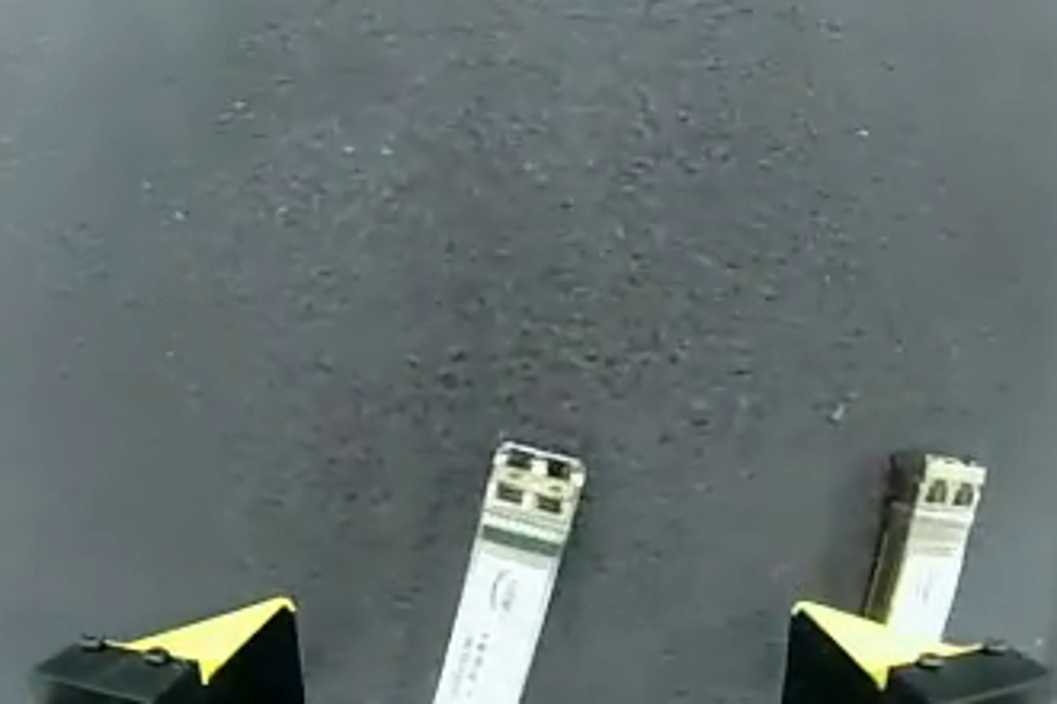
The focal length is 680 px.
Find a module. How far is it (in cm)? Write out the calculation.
Position in the image: (501, 651)
Opposite edges: (462, 595), (546, 616)
Apparent size = sqrt((546 - 462)^2 + (616 - 595)^2) = 87 px
True size ≈ 1.4 cm
Depth = focal length * true size / apparent size = 680 * 1.4 / 87 = 10.9 cm
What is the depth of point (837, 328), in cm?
11.1
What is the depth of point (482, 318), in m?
0.11
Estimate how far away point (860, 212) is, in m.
0.11
